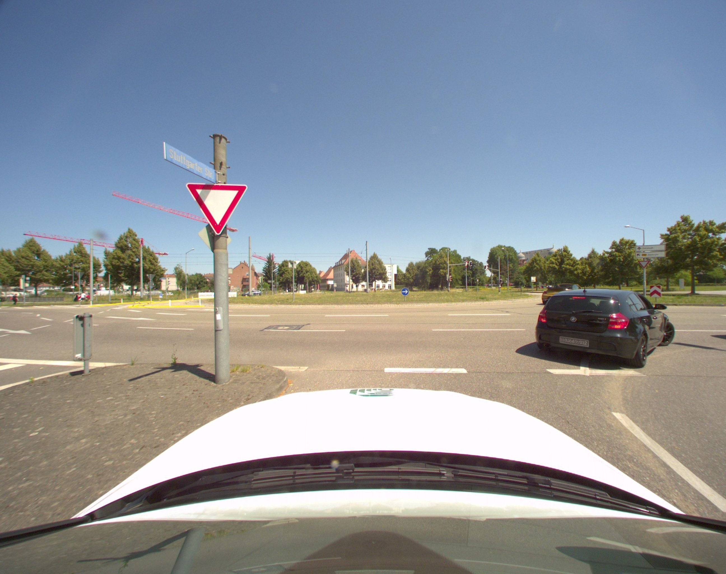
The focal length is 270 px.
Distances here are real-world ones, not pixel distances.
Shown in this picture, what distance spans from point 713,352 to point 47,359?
14.6 meters

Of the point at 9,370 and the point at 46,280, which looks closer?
the point at 9,370

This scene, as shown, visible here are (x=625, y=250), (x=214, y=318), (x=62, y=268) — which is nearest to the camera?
(x=214, y=318)

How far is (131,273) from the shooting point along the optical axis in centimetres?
5706

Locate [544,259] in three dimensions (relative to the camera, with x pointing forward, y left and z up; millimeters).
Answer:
(66769, -43263, 6297)

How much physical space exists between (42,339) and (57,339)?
2.06ft

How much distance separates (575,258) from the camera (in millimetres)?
54281

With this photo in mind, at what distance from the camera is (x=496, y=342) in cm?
700

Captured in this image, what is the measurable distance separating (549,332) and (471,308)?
1069cm

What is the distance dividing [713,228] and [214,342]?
53.3 m

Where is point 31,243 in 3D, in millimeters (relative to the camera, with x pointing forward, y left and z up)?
(56991, 70680, 8645)

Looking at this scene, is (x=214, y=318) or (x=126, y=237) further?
(x=126, y=237)

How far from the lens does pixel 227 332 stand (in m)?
9.12

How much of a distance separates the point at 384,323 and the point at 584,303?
6.27 metres

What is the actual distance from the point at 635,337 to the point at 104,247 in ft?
256

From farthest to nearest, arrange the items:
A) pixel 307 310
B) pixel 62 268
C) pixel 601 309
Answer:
pixel 62 268 > pixel 307 310 > pixel 601 309

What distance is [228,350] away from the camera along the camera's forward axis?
6.57 metres

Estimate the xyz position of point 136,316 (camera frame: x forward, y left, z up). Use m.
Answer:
(15.66, 13.33, -1.75)

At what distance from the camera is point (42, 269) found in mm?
56141

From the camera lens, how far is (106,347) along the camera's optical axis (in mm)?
7353

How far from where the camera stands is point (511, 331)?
8515mm

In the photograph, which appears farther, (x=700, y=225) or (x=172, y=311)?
(x=700, y=225)

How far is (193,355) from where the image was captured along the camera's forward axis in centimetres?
626
